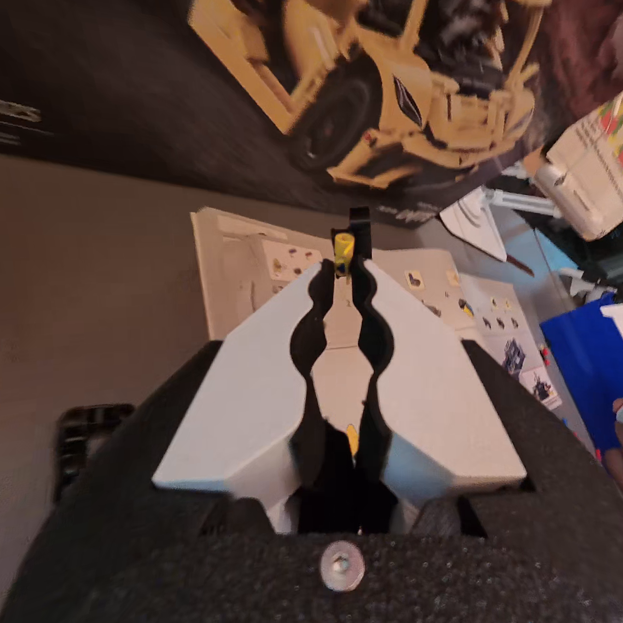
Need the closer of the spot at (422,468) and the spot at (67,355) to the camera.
The spot at (422,468).

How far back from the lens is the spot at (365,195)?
About 29.3 centimeters.

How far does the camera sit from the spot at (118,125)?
About 16.7 centimeters.

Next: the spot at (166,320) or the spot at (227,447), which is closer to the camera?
The spot at (227,447).

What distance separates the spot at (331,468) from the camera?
About 21.1 centimeters.

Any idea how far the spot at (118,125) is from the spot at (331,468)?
About 19.8 centimeters.

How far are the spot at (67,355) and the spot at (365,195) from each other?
About 22.4 centimeters.

